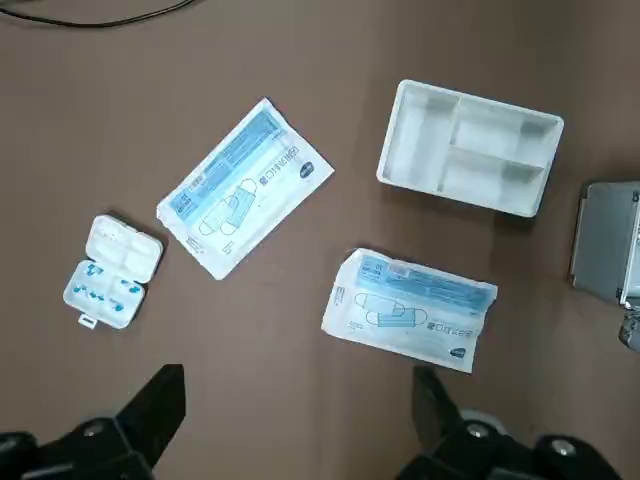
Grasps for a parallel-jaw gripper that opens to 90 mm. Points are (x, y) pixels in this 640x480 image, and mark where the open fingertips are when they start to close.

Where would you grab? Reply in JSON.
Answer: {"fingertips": [[473, 118], [479, 94]]}

